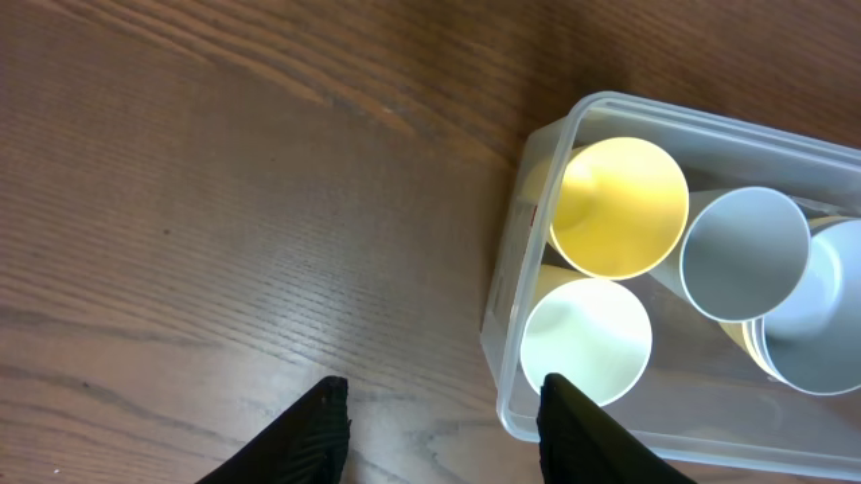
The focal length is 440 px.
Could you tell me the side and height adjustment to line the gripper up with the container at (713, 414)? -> right: 23.5 centimeters; down: 21.7 centimeters
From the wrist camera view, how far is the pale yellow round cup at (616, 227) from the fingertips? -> roughly 21.8 centimeters
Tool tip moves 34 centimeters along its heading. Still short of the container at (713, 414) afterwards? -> no
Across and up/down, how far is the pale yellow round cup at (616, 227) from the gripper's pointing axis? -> right: 11.5 centimeters; down: 4.0 centimeters
